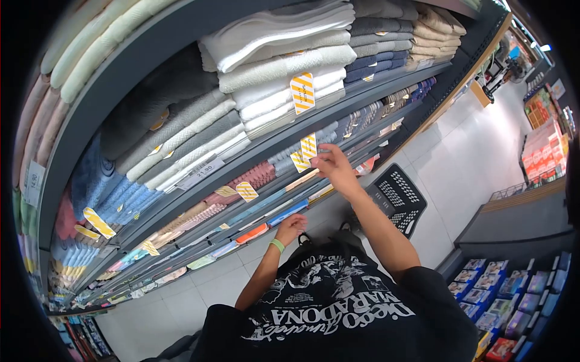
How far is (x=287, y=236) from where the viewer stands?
0.521 m

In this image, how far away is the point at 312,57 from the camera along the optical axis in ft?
0.691

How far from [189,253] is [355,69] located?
3.578 feet

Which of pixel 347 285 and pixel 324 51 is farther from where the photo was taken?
pixel 347 285

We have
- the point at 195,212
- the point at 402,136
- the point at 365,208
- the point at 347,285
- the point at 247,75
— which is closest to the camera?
the point at 247,75

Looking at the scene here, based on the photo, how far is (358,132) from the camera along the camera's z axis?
1.944 ft

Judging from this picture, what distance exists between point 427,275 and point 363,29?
498mm

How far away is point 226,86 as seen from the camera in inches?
7.21

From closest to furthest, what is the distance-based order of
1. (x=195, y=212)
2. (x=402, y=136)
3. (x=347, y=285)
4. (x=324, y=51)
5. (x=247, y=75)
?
(x=247, y=75), (x=324, y=51), (x=347, y=285), (x=195, y=212), (x=402, y=136)

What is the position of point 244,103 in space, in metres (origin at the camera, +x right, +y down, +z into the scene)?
(-0.077, -0.115, 0.248)

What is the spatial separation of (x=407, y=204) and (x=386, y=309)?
114.9 centimetres

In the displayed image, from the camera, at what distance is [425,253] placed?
1302 mm

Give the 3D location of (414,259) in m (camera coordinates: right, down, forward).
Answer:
(0.263, 0.174, 0.331)

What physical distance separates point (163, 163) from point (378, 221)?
424 millimetres

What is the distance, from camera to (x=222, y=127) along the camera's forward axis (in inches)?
9.94

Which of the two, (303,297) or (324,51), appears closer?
(324,51)

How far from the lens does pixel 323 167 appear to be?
0.410m

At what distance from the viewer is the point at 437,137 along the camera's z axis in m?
1.502

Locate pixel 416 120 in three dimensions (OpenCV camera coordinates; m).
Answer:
(0.611, -0.317, 0.769)

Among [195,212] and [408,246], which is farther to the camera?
[195,212]

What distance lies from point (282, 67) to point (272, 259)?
0.452m

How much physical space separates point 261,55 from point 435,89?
0.775 meters

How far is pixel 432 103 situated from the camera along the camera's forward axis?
0.623 m
